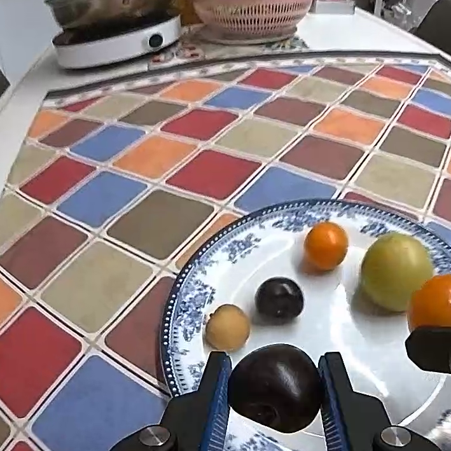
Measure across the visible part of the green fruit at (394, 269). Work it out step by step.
Physical size: about 4.8 cm
Endpoints: (371, 299), (418, 239)
Size in the image = sqrt((418 - 371)^2 + (299 - 239)^2) = 76 px
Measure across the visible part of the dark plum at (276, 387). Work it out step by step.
Physical size: about 2.4 cm
Endpoints: (261, 423), (294, 346)
Size in the image = sqrt((294 - 261)^2 + (423 - 346)^2) = 84 px
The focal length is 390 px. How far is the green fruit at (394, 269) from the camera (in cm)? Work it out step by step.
Distance from the camera = focal length * physical size / size in the image = 390 * 4.8 / 76 = 24.6 cm
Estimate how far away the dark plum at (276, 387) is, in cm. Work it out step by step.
Distance from the camera = focal length * physical size / size in the image = 390 * 2.4 / 84 = 11.1 cm
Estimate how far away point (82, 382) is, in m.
0.21
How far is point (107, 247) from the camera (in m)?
0.29
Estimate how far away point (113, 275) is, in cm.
27.0
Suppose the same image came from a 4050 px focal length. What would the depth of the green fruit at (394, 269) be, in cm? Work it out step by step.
Distance from the camera = focal length * physical size / size in the image = 4050 * 4.8 / 76 = 255.8 cm
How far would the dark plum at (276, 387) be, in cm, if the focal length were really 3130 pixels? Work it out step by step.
Distance from the camera = focal length * physical size / size in the image = 3130 * 2.4 / 84 = 89.4 cm
